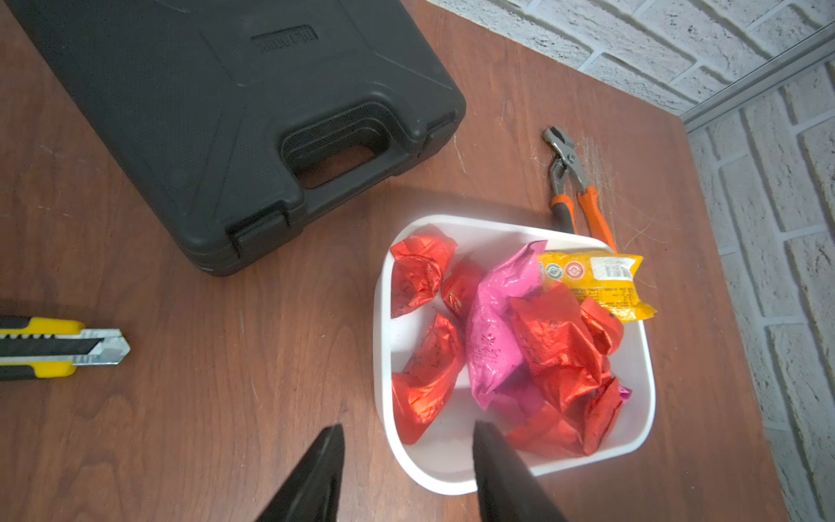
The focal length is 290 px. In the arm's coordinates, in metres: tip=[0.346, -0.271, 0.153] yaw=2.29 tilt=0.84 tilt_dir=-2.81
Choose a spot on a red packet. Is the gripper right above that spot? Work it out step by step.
Red packet: pixel (424, 385)
Spot straight below the gripper: (339, 391)
Error right in the image ≈ 0.052 m
Error up in the image ≈ 0.005 m
Image right, in the arm's axes = (cos(yaw), sin(yaw)) = (cos(2.29), sin(2.29)) = (-0.659, 0.752)
Image up, in the arm's axes = (-sin(yaw), cos(yaw)) = (-0.752, -0.659)
Move = error right × image right + error up × image up = 0.052 × (-0.659, 0.752) + 0.005 × (-0.752, -0.659) = (-0.038, 0.036) m
New position = tip + move = (0.346, -0.271) + (-0.038, 0.036) = (0.308, -0.235) m
Distance to move = √((-0.038)² + 0.036²) = 0.052 m
Lined up (within 0.02 m)? 0.052 ≥ 0.02, so no
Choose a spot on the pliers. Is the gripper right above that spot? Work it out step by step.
Pliers: pixel (566, 165)
Spot straight below the gripper: (339, 391)
Error right in the image ≈ 0.271 m
Error up in the image ≈ 0.246 m
Image right, in the arm's axes = (cos(yaw), sin(yaw)) = (cos(2.29), sin(2.29)) = (-0.659, 0.752)
Image up, in the arm's axes = (-sin(yaw), cos(yaw)) = (-0.752, -0.659)
Move = error right × image right + error up × image up = 0.271 × (-0.659, 0.752) + 0.246 × (-0.752, -0.659) = (-0.364, 0.042) m
New position = tip + move = (0.346, -0.271) + (-0.364, 0.042) = (-0.018, -0.229) m
Distance to move = √((-0.364)² + 0.042²) = 0.366 m
Lined up (within 0.02 m)? 0.366 ≥ 0.02, so no
